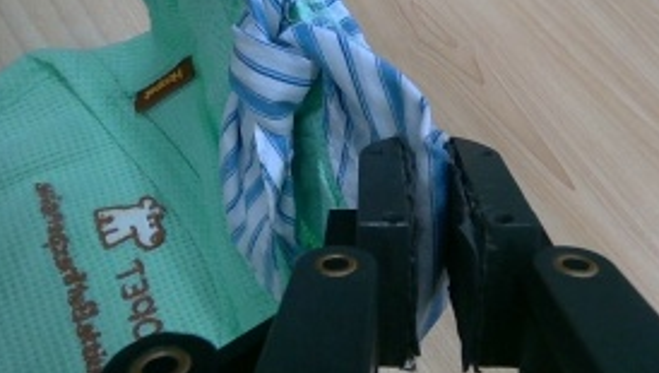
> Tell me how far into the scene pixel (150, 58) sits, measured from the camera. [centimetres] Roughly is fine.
Around 22 cm.
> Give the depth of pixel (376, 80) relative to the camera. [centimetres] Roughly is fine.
Maybe 9 cm.
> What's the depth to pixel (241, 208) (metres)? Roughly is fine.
Approximately 0.11 m.
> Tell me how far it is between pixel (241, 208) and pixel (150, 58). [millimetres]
~140 mm
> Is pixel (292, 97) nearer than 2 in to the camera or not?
No.
